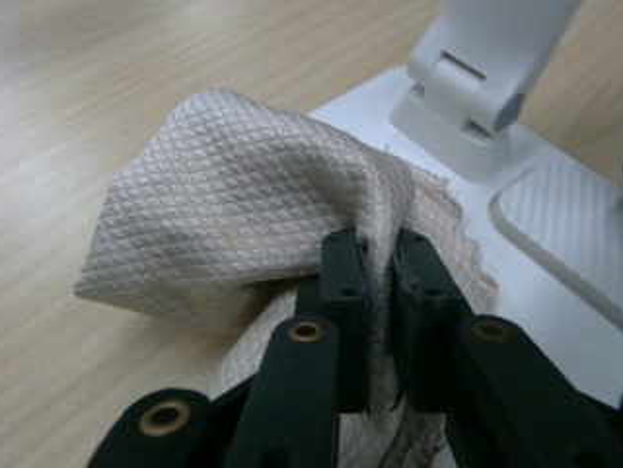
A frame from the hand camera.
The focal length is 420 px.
In this image, the depth of the point at (170, 326) is roughly 135 mm.
Relative to the camera, the point at (487, 77) sits at a depth of 125 mm.
The range offset of the point at (378, 63) beyond the point at (538, 248) is 93 mm.
Comparing the cloth located at (238, 205) with the point at (341, 59), the nearer to the camera is the cloth located at (238, 205).
In camera coordinates, the point at (612, 38) has a depth of 220 mm.
The z-distance from the camera to the point at (429, 71) is 139 mm.
distance from the point at (429, 71) to the cloth located at (238, 205) is roughly 89 mm
